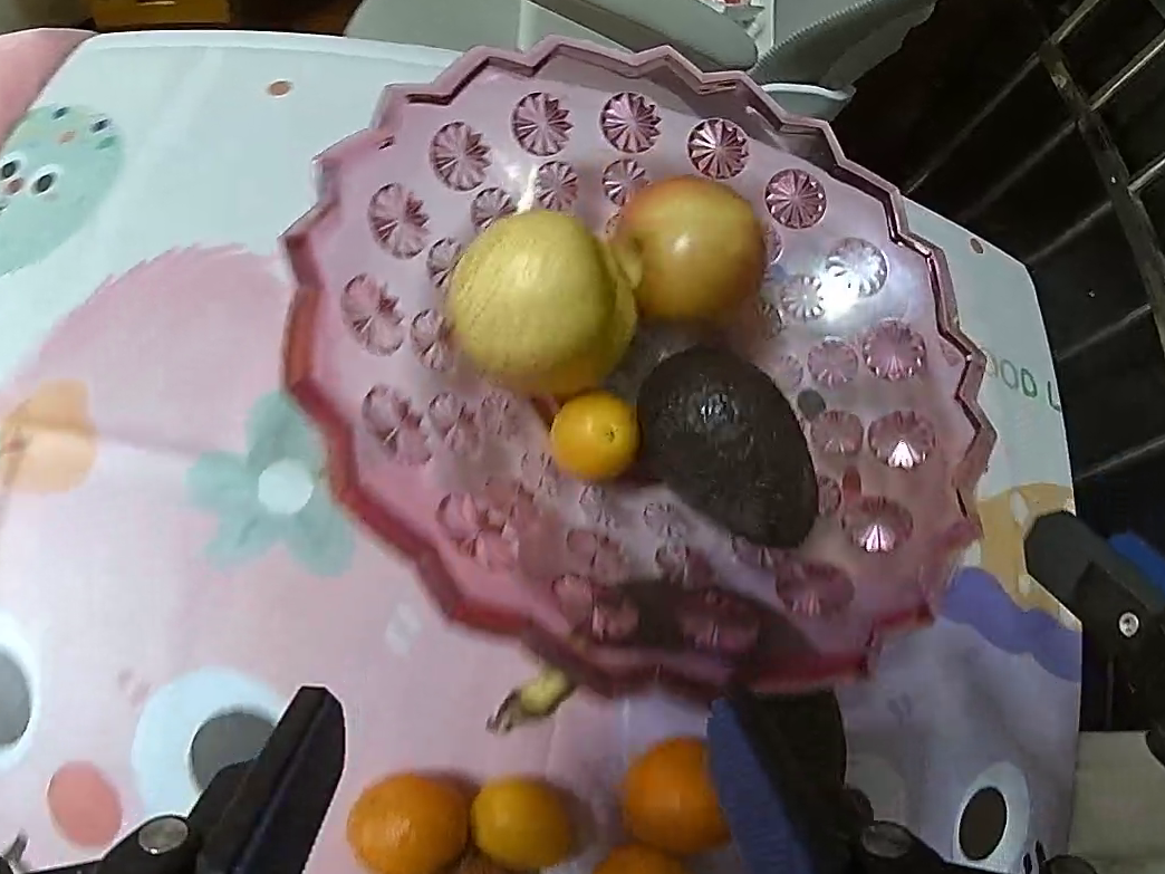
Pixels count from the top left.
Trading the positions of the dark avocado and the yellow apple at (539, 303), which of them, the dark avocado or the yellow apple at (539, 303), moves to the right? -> The yellow apple.
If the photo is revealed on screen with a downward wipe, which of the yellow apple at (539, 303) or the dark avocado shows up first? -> The yellow apple.
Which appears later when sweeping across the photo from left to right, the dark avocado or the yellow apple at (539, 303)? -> The dark avocado.
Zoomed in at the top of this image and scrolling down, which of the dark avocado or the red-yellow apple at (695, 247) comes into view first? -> The red-yellow apple.
